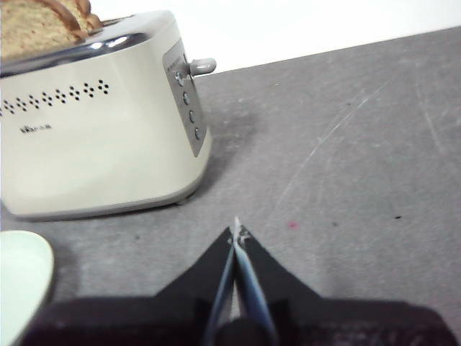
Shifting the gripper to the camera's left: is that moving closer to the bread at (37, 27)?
yes
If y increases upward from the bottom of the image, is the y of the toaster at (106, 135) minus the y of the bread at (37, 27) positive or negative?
negative
